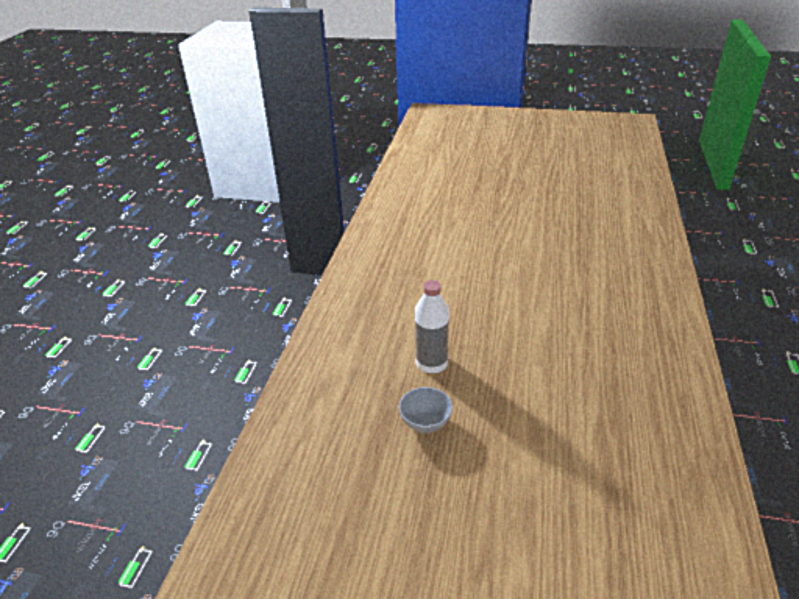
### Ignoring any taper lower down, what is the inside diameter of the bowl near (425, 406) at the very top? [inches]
3.3

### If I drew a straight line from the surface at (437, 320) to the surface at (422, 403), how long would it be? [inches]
5.7

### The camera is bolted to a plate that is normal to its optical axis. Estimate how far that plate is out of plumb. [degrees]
38

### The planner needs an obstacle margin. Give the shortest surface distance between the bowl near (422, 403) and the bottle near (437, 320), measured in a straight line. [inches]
3.0

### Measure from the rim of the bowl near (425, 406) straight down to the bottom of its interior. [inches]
1.5

